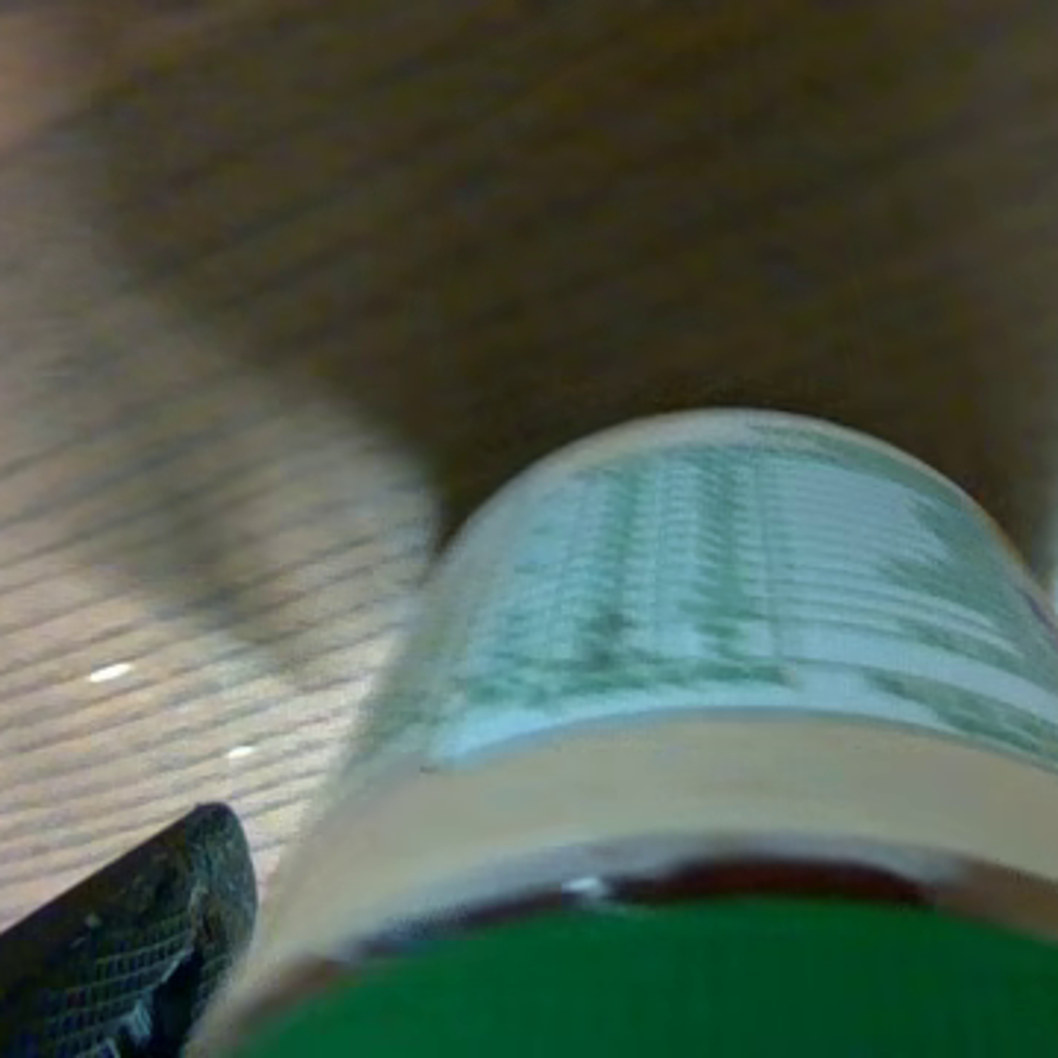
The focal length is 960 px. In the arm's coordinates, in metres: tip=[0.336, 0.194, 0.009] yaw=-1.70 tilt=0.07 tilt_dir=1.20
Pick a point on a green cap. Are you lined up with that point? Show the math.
Green cap: at (745, 980)
Going straight down, the gripper lands at: (659, 746)
Offset right in the picture ≈ 0.008 m
Offset up in the picture ≈ 0.032 m, ignoring height (the point only appears below the landing spot because of the viewpoint)
Picture right, in the arm's axes = (cos(yaw), sin(yaw)) = (cos(-1.70), sin(-1.70)) = (-0.129, -0.992)
Picture up, in the arm's axes = (-sin(yaw), cos(yaw)) = (0.992, -0.129)
Move = offset right × picture right + offset up × picture up = 0.008 × (-0.129, -0.992) + 0.032 × (0.992, -0.129) = (0.031, -0.012) m
New position = tip + move = (0.336, 0.194) + (0.031, -0.012) = (0.367, 0.182) m
Distance to move = √(0.031² + (-0.012)²) = 0.033 m
Lined up (within 0.02 m)? 0.033 ≥ 0.02, so no
